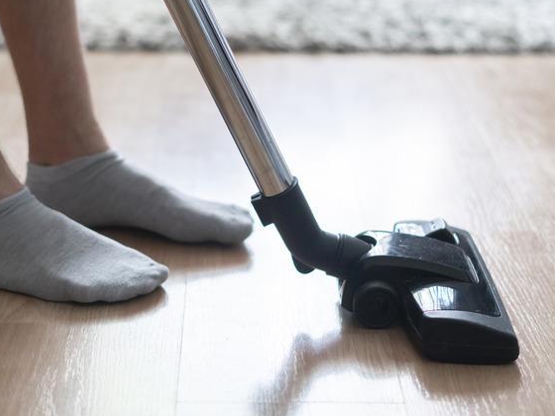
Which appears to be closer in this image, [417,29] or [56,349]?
[56,349]

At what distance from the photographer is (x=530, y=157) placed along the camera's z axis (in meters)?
1.32

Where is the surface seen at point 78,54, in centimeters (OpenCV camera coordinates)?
(-20, -16, 108)

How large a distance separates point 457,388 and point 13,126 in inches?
30.8

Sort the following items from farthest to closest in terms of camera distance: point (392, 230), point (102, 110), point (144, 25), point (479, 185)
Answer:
point (144, 25) → point (102, 110) → point (479, 185) → point (392, 230)

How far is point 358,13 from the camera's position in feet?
6.16

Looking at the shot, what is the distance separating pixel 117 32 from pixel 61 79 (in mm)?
710

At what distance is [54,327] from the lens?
90 cm

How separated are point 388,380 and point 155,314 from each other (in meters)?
0.22

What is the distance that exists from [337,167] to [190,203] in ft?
0.87

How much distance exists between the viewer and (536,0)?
196 centimetres

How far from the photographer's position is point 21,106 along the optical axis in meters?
1.45

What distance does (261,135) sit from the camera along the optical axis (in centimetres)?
88

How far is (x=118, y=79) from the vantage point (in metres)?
1.57

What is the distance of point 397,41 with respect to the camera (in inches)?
69.0

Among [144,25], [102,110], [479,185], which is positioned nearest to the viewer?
[479,185]

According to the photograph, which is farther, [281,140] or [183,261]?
[281,140]

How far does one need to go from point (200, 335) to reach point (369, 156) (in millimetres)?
478

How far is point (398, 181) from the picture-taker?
1235mm

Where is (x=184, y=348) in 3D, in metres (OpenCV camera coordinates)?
(-0.08, 0.12, 0.88)

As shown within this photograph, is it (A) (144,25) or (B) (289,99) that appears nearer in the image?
(B) (289,99)

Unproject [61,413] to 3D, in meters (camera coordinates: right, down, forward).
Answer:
(-0.16, 0.15, 0.79)

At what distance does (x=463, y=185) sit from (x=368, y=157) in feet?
0.44
